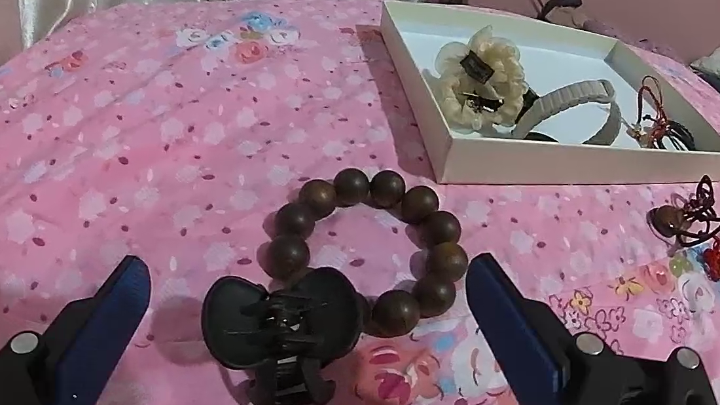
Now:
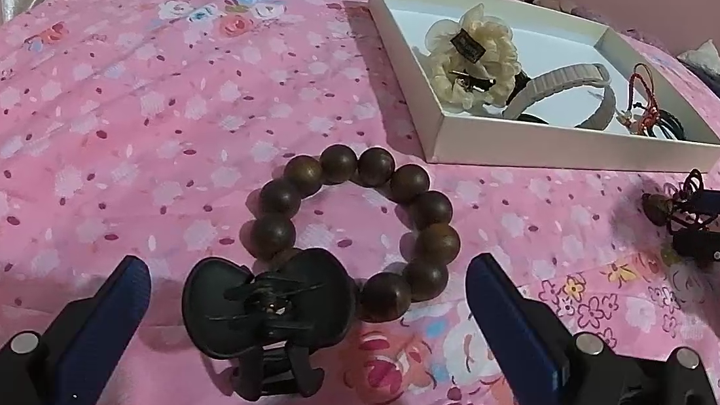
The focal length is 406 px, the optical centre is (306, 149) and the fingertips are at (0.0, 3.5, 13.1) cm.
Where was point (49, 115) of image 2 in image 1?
[72, 141]
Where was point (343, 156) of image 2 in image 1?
[356, 179]
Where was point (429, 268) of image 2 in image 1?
[437, 285]
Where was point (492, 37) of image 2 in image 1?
[500, 57]
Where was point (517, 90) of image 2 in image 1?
[525, 108]
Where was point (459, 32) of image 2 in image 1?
[467, 54]
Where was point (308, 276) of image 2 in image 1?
[319, 293]
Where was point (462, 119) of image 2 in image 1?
[470, 140]
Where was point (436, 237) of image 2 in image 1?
[445, 256]
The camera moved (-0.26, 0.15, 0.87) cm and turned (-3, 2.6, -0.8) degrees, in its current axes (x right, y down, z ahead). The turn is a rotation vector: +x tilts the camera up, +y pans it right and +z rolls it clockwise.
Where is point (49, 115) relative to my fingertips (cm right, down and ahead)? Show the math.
In image 1: (72, 141)
Lens distortion: too large to triangulate
Depth ≈ 20.9 cm
Right of the camera ≈ -15.5 cm
Down from the camera ≈ -2.0 cm
From the fingertips = (right, down, depth) - fingertips = (-15.5, -2.0, 20.9) - (0.0, 3.5, 13.1) = (-15.5, -5.5, 7.8) cm
If I closed now, would that point be between the fingertips? no
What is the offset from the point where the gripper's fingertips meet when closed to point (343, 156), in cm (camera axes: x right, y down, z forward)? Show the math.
In image 1: (356, 179)
Lens distortion: small
Without the rotation = (356, 179) rotated by (3, -2.6, 0.8) degrees = (337, 158)
Shift in x = 337 - 343 = -6 px, too small to triangulate
Depth ≈ 19.9 cm
Right of the camera = (x - centre x) * depth / focal length = (343 - 306) * 19.9 / 406 = 1.8 cm
Down from the camera = (y - centre y) * depth / focal length = (156 - 149) * 19.9 / 406 = 0.3 cm
From the fingertips = (right, down, depth) - fingertips = (1.8, 0.3, 19.9) - (0.0, 3.5, 13.1) = (1.8, -3.2, 6.8) cm
If I closed now, would that point be between the fingertips? no
